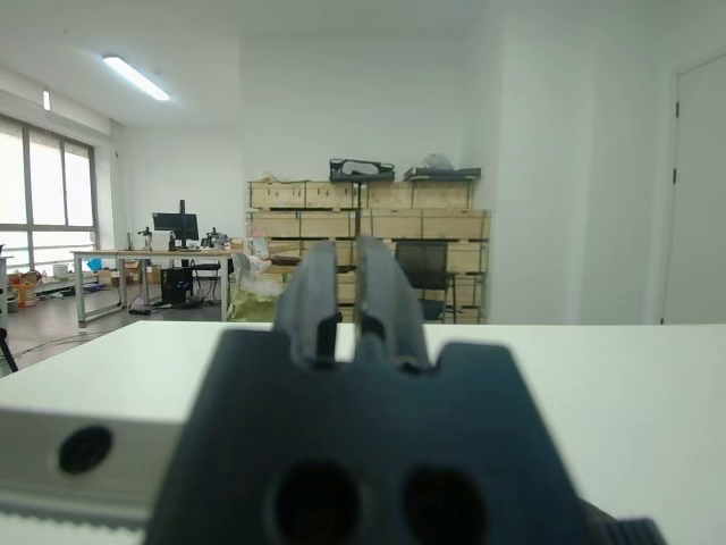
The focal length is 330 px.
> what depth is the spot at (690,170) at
It's about 215.6 cm away.
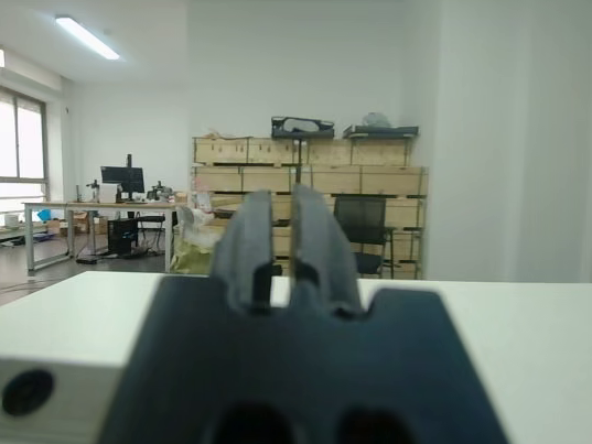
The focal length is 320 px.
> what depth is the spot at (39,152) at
It's about 494.1 cm away.
